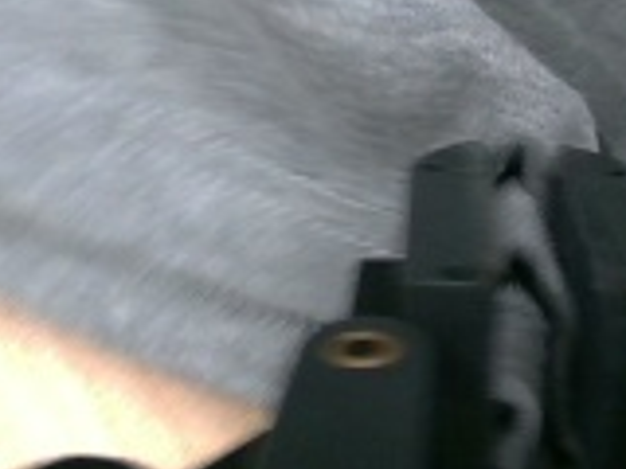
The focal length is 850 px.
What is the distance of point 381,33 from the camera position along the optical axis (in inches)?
3.94

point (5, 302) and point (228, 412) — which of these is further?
point (5, 302)

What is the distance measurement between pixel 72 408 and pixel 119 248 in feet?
0.119

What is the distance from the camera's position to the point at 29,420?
0.128 m

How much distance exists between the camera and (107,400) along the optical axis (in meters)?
0.124

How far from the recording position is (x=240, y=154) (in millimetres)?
104

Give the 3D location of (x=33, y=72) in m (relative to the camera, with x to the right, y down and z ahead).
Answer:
(-0.033, -0.020, 0.108)

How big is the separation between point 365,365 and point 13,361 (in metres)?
0.080

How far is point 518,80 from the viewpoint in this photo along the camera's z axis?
0.319 feet

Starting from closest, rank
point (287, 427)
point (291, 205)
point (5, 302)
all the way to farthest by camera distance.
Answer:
point (287, 427) → point (291, 205) → point (5, 302)

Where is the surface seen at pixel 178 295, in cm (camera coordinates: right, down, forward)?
(-1.5, 0.7, 10.1)

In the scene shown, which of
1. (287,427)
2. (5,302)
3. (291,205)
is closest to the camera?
(287,427)

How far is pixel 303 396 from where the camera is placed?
0.064 metres

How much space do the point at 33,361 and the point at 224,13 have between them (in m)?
0.058

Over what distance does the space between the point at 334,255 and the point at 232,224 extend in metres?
0.012

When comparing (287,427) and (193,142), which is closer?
(287,427)

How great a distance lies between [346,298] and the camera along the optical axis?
9.6 cm

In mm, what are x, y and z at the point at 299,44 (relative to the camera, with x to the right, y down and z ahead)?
(-1, -23, 104)

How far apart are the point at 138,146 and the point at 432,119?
35 millimetres

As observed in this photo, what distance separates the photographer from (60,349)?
5.08 inches

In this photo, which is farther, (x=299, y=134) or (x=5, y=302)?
(x=5, y=302)

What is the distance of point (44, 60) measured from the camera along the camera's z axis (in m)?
0.109
